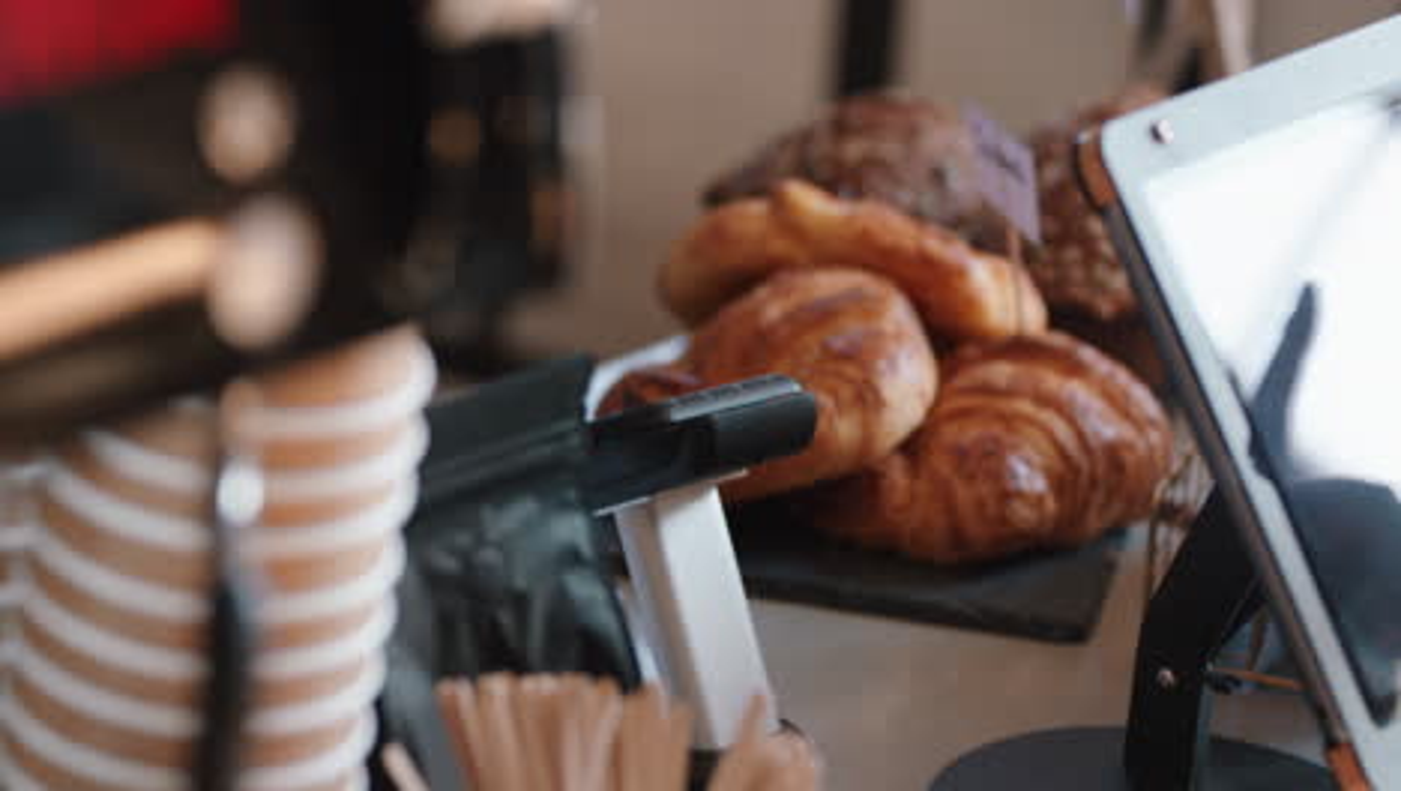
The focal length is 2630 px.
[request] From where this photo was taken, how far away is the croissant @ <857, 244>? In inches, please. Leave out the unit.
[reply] 43.2
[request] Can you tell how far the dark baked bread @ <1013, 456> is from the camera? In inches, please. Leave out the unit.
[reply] 39.6
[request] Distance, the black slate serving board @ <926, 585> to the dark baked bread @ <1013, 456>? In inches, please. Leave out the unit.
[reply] 2.4
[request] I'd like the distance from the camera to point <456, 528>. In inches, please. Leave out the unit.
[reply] 28.3
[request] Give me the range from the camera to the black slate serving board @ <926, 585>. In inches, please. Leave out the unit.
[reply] 39.1
